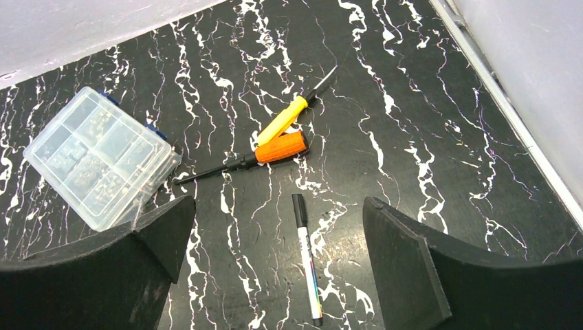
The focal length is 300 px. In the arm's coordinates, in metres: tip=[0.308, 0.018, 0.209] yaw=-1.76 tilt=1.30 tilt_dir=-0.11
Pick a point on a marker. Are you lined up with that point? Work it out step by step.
Marker: at (296, 197)
Spot straight below the gripper: (327, 254)
Offset right in the image ≈ -0.031 m
Offset up in the image ≈ 0.064 m
Image right, in the arm's axes = (cos(yaw), sin(yaw)) = (cos(-1.76), sin(-1.76)) = (-0.188, -0.982)
Image up, in the arm's axes = (-sin(yaw), cos(yaw)) = (0.982, -0.188)
Move = offset right · image right + offset up · image up = -0.031 · (-0.188, -0.982) + 0.064 · (0.982, -0.188) = (0.069, 0.018) m
New position = tip + move = (0.308, 0.018) + (0.069, 0.018) = (0.377, 0.036) m
Distance to move = √(0.069² + 0.018²) = 0.071 m
Lined up (within 0.02 m)? 0.071 ≥ 0.02, so no
